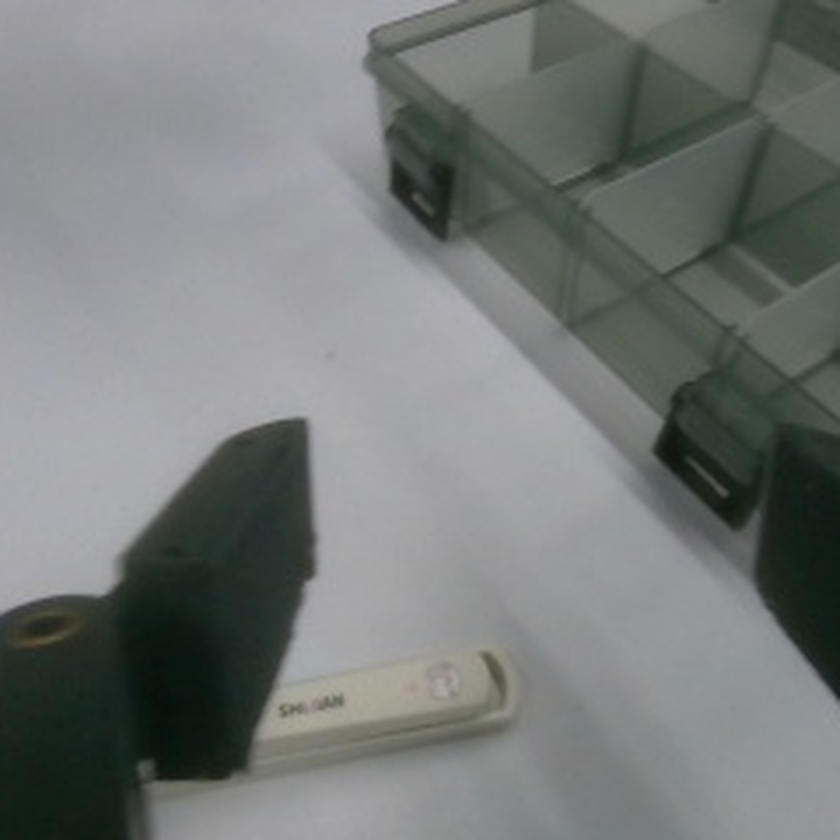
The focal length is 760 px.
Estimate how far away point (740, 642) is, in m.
0.157
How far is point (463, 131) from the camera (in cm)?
19.5
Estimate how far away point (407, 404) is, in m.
0.192
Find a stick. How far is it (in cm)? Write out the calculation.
Location: (383, 694)
Opposite edges: (371, 669), (387, 751)
Apparent size = √((387 − 371)² + (751 − 669)²) = 84 px
True size ≈ 1.5 cm
Distance = focal length × true size ÷ apparent size = 760 × 1.5 ÷ 84 = 13.6 cm
